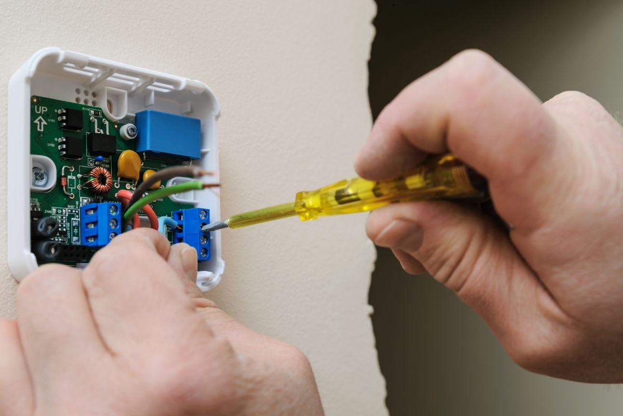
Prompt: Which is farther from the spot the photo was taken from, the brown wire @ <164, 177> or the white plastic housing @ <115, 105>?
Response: the white plastic housing

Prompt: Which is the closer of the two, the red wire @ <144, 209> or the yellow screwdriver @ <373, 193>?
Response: the yellow screwdriver

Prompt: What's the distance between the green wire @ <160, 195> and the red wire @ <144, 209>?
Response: 46 mm

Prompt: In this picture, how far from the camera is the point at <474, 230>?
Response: 291 mm

